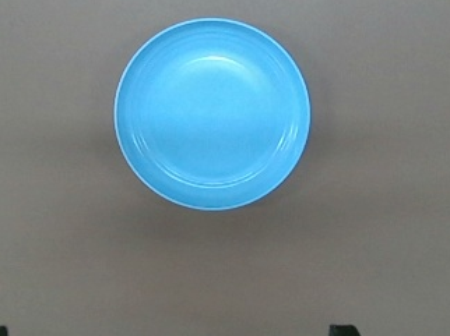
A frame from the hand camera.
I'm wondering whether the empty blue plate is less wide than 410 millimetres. yes
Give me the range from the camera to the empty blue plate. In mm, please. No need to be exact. 566 millimetres
